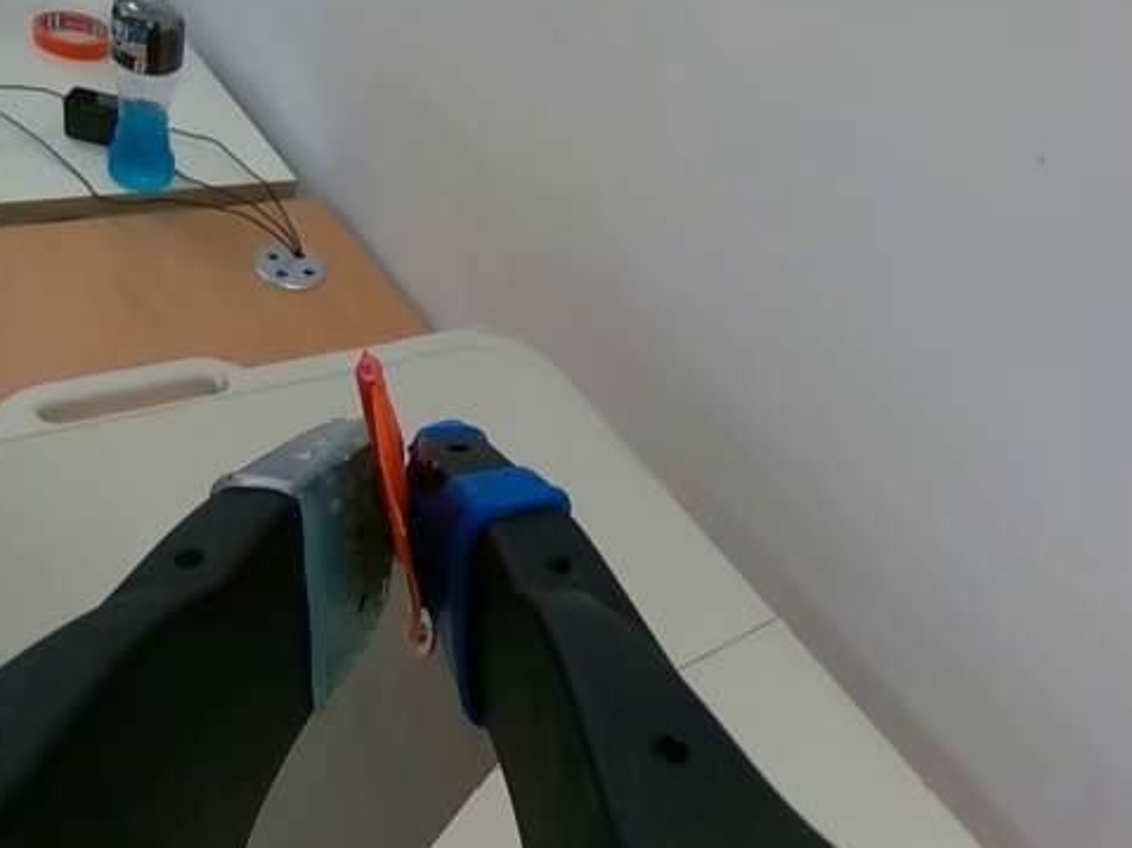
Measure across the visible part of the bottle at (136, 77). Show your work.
True span ≈ 5.7 cm
Opposite edges: (115, 77), (174, 78)
Span in the image = sqrt((174 - 115)^2 + (78 - 77)^2) = 59 px
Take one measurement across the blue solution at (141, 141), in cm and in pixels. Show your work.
True span ≈ 8.7 cm
Opposite edges: (141, 102), (141, 190)
Span in the image = 190 - 102 = 88 px
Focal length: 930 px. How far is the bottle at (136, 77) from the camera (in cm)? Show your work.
Depth = focal length * true span / span in the image = 930 * 5.7 / 59 = 89.8 cm
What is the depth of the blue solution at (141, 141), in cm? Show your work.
Depth = focal length * true span / span in the image = 930 * 8.7 / 88 = 91.9 cm
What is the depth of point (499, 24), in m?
0.785
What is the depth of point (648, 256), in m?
0.717
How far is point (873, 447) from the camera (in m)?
0.604
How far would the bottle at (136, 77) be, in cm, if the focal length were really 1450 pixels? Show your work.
Depth = focal length * true span / span in the image = 1450 * 5.7 / 59 = 140.1 cm
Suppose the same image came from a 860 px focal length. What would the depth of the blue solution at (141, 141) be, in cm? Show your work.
Depth = focal length * true span / span in the image = 860 * 8.7 / 88 = 85.0 cm
